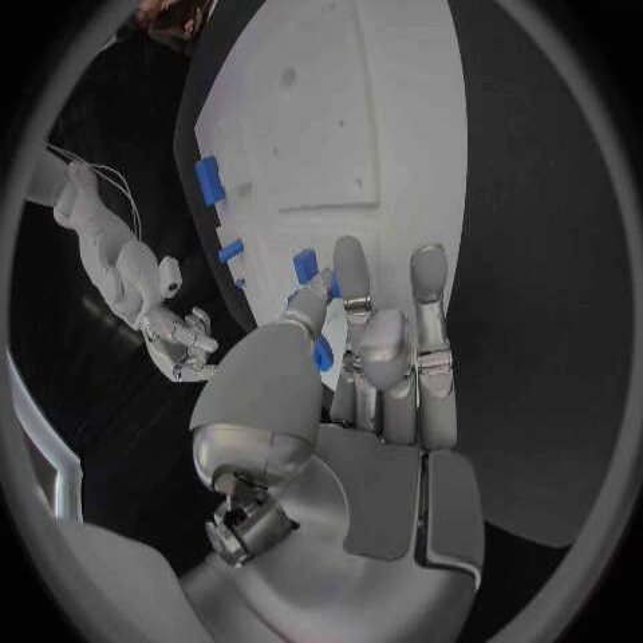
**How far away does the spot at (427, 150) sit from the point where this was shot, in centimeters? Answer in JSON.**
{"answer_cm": 7.7}

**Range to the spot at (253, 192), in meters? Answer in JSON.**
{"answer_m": 0.178}

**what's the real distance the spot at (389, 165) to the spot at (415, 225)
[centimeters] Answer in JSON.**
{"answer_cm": 3.6}

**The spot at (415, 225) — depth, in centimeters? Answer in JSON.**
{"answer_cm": 10.6}

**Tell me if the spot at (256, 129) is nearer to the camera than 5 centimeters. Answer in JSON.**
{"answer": false}

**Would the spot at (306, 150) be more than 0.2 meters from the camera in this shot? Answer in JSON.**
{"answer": false}

